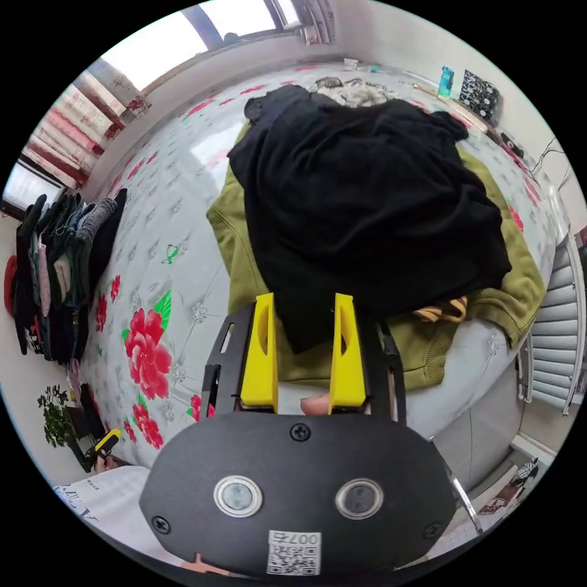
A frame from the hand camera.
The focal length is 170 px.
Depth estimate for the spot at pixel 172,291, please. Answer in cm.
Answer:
26.5 cm.
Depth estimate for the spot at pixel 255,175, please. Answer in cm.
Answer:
21.7 cm.
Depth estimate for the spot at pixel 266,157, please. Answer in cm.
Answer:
20.6 cm.
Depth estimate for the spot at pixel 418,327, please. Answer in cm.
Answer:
17.3 cm.
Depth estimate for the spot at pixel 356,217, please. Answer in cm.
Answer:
16.7 cm.
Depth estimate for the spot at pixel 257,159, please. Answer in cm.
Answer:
21.7 cm.
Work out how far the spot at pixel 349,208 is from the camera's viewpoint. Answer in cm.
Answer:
16.8 cm.
